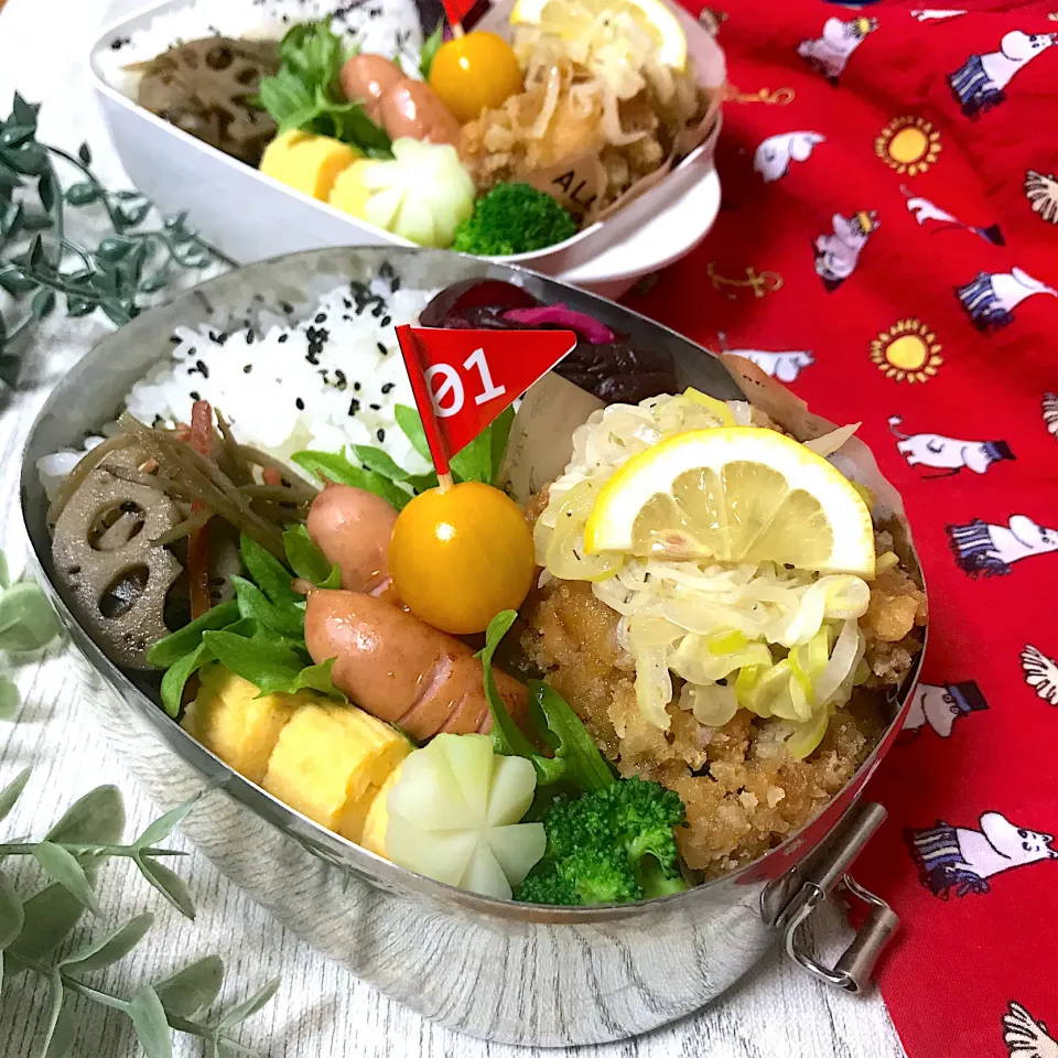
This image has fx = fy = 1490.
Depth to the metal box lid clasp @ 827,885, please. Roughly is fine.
27 centimeters, roughly.
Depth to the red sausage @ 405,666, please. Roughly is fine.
28 centimeters, roughly.
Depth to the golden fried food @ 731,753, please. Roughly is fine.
27 centimeters, roughly.
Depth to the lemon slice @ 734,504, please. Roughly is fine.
27 centimeters, roughly.
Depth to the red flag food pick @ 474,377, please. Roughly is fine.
28 centimeters, roughly.
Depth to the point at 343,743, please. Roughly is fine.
27 centimeters, roughly.
